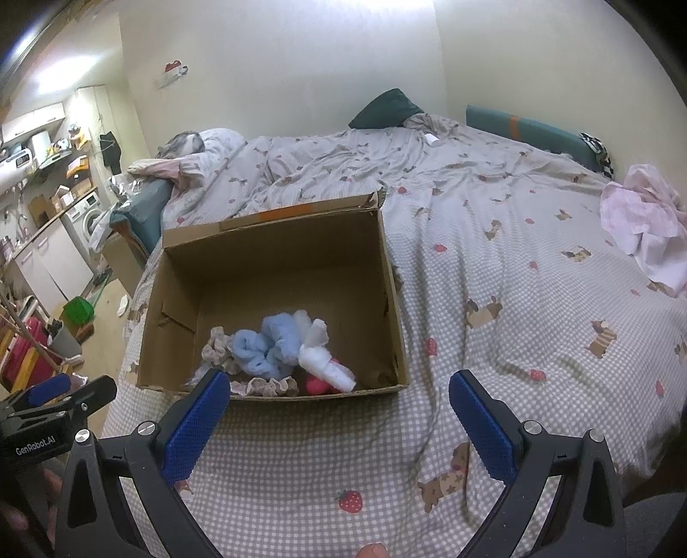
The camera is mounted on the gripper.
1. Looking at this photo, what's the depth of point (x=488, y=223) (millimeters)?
467 millimeters
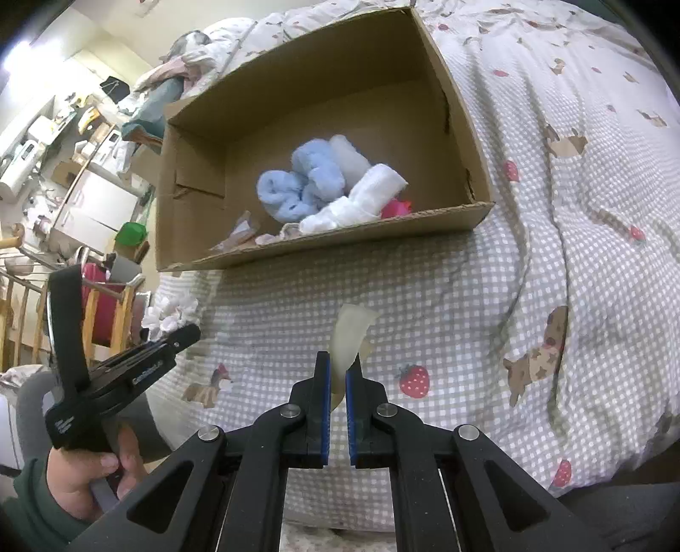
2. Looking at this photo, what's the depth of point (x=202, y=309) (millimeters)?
275 millimeters
